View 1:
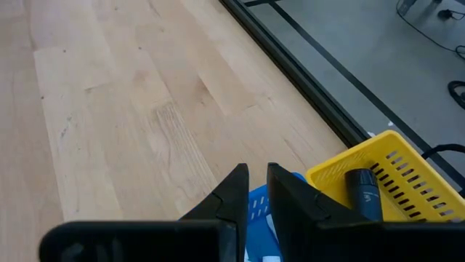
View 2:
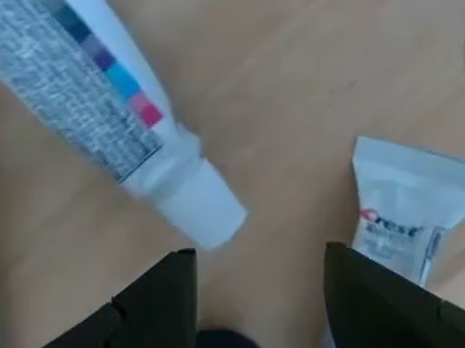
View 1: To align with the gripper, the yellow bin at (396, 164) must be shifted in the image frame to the left.
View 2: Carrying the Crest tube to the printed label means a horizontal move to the left in the frame.
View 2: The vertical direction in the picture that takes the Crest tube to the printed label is up.
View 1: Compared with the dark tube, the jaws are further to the left in the image.
